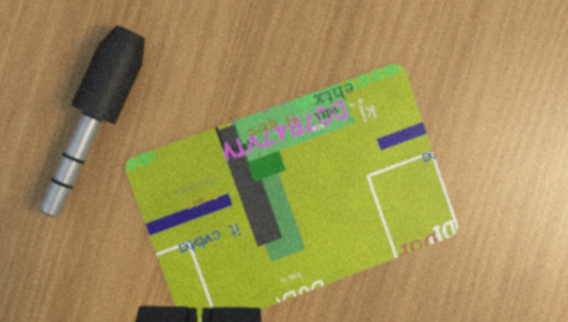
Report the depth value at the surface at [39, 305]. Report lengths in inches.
9 in.
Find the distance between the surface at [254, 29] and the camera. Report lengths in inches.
9 in.
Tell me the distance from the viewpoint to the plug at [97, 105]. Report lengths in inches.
8 in.
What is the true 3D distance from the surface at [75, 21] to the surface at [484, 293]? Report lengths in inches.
6 in.
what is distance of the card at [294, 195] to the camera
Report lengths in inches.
9 in.
